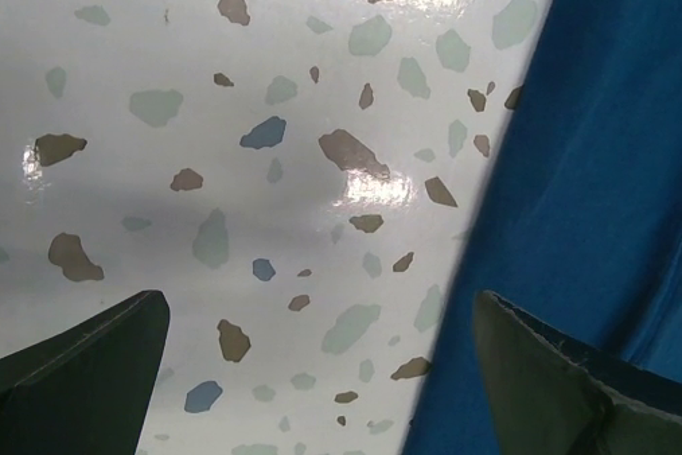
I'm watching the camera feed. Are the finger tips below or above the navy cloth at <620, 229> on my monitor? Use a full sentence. In the image, the finger tips are below the navy cloth at <620, 229>.
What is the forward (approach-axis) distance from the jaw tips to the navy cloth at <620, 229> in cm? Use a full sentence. The axial distance from the jaws to the navy cloth at <620, 229> is 6.6 cm.
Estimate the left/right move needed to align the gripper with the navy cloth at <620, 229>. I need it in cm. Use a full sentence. With respect to the gripper tips, the lateral displacement of the navy cloth at <620, 229> is 12.9 cm right.
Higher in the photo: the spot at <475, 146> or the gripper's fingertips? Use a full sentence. The spot at <475, 146> is higher in the photo.
